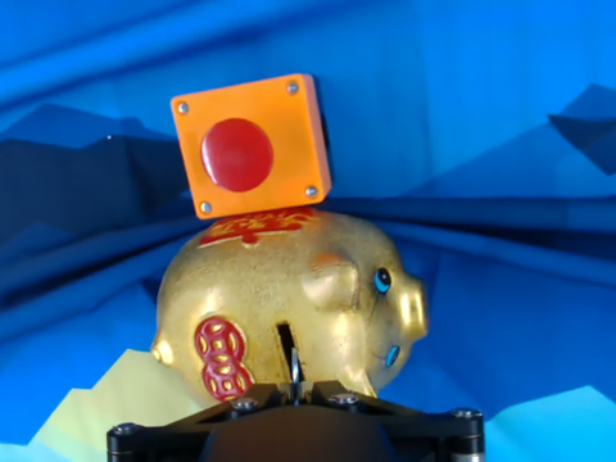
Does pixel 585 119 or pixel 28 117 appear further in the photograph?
pixel 28 117

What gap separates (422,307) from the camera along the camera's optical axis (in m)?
0.336

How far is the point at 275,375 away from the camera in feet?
0.993

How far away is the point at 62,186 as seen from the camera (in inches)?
16.90

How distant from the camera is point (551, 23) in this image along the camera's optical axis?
0.348 metres

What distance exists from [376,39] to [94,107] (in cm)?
20.1

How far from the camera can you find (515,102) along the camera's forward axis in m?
0.363

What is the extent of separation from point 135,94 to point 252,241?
161mm

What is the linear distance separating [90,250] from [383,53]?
0.256 m

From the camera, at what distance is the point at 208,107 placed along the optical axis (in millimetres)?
323

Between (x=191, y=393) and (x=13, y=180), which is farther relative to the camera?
(x=13, y=180)

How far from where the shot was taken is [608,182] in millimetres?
366

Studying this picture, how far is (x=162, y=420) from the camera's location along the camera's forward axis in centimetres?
46.9

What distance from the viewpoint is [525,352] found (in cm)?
40.3

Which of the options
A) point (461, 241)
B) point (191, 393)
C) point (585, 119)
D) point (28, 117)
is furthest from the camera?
point (28, 117)

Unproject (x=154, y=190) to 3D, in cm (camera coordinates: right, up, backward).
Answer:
(-11.1, 2.9, -41.8)

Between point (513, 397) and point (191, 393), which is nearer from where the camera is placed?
point (191, 393)

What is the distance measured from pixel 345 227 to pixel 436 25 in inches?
5.53

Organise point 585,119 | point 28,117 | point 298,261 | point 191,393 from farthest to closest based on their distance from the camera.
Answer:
point 28,117
point 585,119
point 191,393
point 298,261

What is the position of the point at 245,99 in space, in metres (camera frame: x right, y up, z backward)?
(-0.034, 0.072, -0.319)

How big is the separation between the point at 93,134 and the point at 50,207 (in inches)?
2.68

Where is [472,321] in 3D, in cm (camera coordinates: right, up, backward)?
(11.5, -6.3, -40.4)

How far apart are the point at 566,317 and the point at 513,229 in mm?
71
